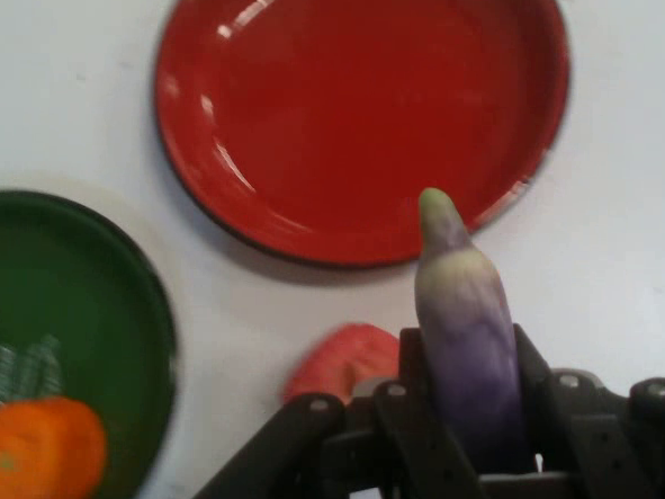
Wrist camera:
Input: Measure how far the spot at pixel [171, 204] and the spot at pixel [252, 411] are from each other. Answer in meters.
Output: 0.134 m.
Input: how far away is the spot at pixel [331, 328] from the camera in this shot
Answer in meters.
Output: 0.393 m.
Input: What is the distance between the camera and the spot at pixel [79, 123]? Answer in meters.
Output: 0.434 m.
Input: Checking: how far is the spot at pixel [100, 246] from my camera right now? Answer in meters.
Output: 0.389 m.
